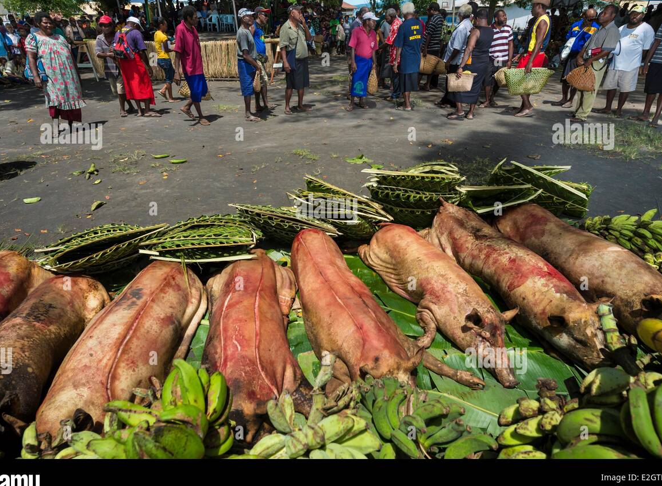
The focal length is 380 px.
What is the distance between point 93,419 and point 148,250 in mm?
1371

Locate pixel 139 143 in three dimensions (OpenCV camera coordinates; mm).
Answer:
(-4128, -2149, 8170)

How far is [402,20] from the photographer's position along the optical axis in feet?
37.0

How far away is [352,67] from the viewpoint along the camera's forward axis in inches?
402

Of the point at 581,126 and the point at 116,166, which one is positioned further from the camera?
the point at 581,126

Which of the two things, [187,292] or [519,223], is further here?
[519,223]

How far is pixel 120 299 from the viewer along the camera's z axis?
284cm

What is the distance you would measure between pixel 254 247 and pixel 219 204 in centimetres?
179

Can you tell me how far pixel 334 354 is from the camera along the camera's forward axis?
101 inches

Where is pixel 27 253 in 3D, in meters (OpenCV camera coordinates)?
(-3.55, 0.12, 4.46)

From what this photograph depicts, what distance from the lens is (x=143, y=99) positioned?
10.2m

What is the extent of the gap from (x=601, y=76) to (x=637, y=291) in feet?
29.1

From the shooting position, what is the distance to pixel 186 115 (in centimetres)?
1052

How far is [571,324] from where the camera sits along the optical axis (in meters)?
2.79

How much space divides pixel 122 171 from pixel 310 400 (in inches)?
237

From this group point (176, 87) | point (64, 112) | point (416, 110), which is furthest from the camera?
point (176, 87)

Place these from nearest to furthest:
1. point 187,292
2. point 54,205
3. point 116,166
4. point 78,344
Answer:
point 78,344 < point 187,292 < point 54,205 < point 116,166

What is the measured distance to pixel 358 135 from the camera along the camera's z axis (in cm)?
864

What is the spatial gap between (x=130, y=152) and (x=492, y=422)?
7.79 m

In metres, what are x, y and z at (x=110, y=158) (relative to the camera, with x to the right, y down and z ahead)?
(-4.24, -1.63, 7.29)

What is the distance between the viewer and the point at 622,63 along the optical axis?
922cm

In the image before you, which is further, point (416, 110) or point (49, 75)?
point (416, 110)
